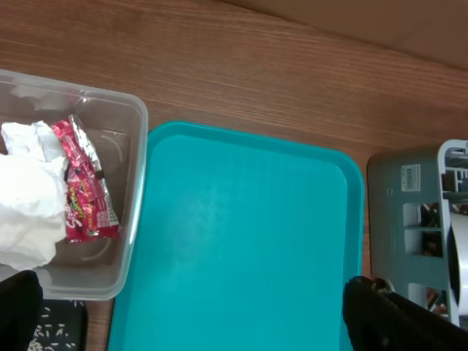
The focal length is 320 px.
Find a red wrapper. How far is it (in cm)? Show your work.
Pixel: (92, 222)
Edges: (77, 121), (94, 239)
Size in pixels = √((94 − 77)² + (239 − 121)²) = 119 px
Real size ≈ 12.9 cm
Depth = focal length × real size / size in pixels = 320 × 12.9 / 119 = 34.7 cm
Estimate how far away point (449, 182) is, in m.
0.455
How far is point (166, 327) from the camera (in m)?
0.365
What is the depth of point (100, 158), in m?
0.377
